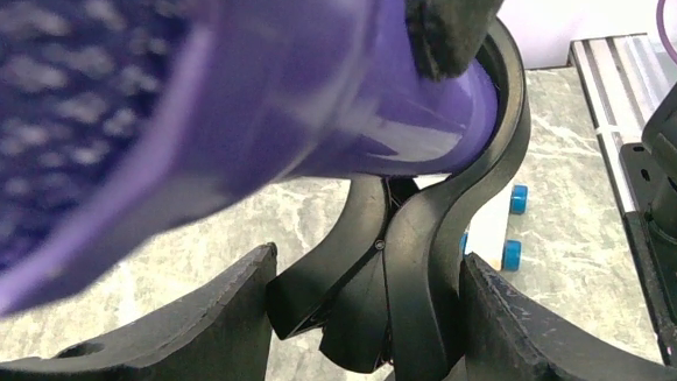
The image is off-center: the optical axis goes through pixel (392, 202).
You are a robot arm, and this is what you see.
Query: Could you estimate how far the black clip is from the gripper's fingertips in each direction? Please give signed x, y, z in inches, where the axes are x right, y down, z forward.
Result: (0.0, 0.2, -0.6)
